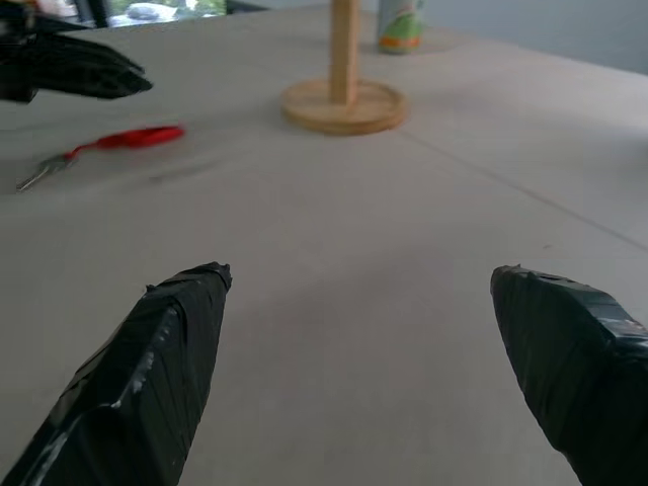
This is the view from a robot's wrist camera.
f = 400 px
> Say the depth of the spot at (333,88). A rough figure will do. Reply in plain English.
Roughly 0.37 m from the viewpoint.
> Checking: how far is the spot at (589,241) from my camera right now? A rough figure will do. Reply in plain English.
The camera is 0.23 m from the spot at (589,241).
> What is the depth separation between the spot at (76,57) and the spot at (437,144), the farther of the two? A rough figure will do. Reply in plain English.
0.06 m.
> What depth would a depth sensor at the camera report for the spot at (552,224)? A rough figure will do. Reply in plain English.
Somewhere near 0.24 m.
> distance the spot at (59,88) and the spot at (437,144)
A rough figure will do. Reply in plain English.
Best guess: 0.28 m.
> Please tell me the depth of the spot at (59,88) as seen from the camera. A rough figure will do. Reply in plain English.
The camera is 0.27 m from the spot at (59,88).
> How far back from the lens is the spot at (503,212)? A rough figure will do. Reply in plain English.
It's roughly 0.25 m from the lens.
